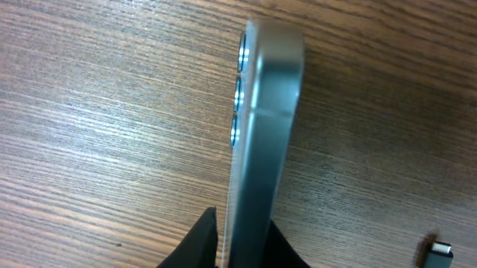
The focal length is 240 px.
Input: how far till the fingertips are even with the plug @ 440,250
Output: 2.8 centimeters
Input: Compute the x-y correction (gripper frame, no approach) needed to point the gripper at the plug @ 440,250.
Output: right: 12.1 centimeters; down: 5.3 centimeters
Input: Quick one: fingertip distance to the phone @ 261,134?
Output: 5.5 centimeters
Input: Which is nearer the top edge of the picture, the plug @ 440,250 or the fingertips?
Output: the fingertips
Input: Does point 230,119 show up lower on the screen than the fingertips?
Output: no
